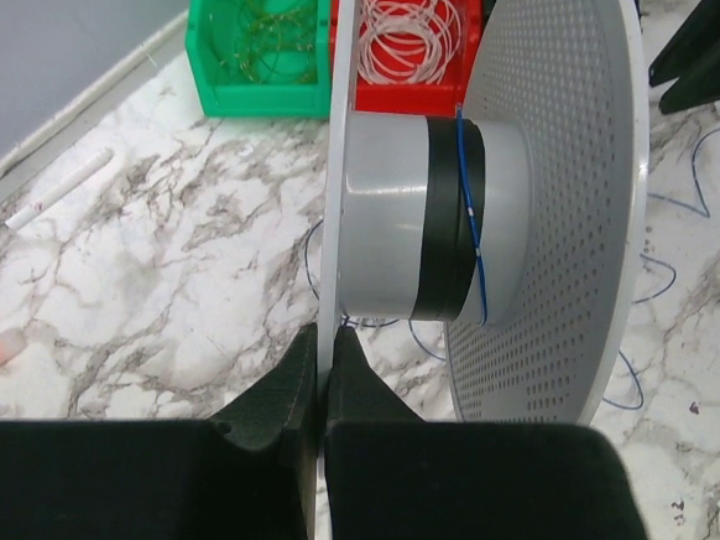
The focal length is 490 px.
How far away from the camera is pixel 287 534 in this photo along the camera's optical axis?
0.063 meters

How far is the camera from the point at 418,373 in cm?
42.7

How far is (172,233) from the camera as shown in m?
0.463

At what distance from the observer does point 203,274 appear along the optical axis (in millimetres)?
455

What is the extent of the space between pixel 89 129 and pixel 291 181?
220 millimetres

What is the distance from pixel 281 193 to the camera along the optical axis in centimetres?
46.0

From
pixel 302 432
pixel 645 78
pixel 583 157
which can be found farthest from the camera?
pixel 583 157

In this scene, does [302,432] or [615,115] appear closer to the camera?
[302,432]

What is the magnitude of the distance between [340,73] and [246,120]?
1.308 feet

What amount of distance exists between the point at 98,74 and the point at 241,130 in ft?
0.545

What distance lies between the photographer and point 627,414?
16.11 inches

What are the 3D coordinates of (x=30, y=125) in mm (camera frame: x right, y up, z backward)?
(-336, 147, -484)

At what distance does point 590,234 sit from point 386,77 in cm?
38.2

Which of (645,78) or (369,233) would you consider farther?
(369,233)

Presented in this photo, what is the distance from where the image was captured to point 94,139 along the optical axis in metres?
0.485

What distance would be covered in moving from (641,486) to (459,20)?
432 mm

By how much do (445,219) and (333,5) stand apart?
1.026 feet

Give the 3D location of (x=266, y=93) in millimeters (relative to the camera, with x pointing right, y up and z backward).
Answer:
(-83, 157, -430)

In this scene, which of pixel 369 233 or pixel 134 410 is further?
pixel 134 410

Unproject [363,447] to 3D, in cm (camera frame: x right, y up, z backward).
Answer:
(0.0, -1.2, -3.2)

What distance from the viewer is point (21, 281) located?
18.42 inches

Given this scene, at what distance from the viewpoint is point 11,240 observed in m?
0.475

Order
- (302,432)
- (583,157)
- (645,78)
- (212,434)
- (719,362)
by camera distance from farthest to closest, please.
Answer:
(719,362) > (583,157) > (645,78) > (302,432) > (212,434)
